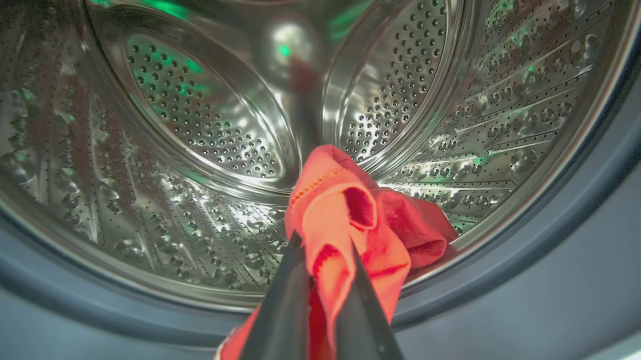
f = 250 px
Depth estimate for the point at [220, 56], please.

The point at [220, 56] sits about 328 millimetres away.

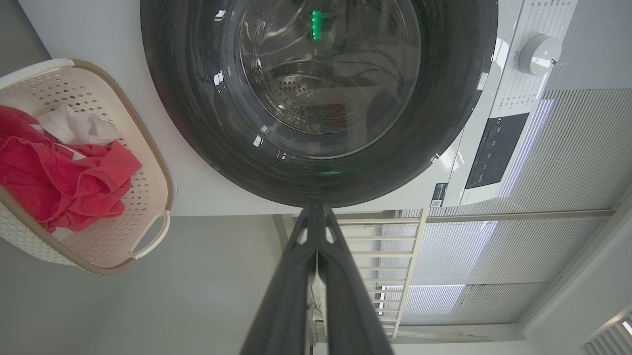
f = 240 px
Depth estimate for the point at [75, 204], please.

The point at [75, 204] sits about 311 millimetres away.

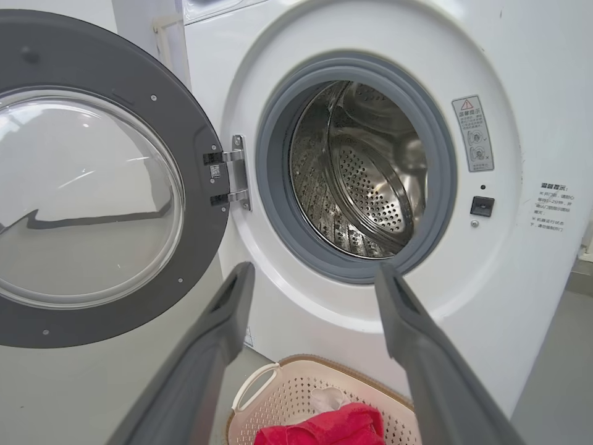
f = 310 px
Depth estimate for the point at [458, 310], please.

The point at [458, 310] sits about 382 millimetres away.

